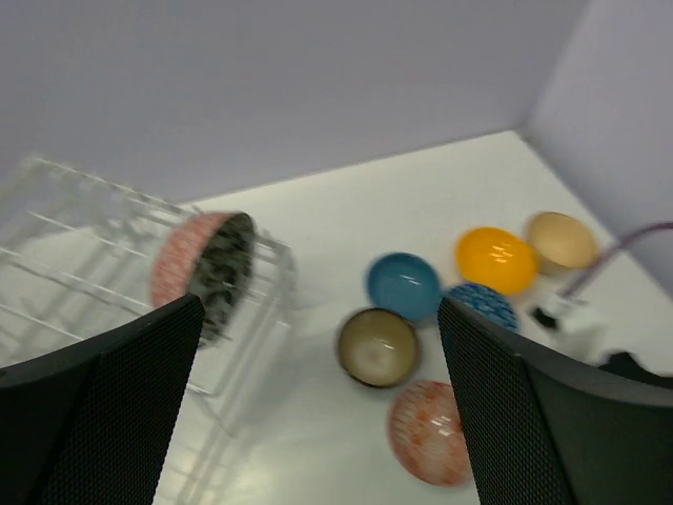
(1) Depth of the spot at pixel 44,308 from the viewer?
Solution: About 23.9 in.
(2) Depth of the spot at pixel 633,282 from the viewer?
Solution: About 27.1 in.
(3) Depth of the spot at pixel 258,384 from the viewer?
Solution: About 22.2 in.
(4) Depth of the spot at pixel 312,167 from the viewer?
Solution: About 30.9 in.
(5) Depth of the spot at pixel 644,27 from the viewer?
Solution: About 25.4 in.
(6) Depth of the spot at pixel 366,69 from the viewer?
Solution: About 25.9 in.
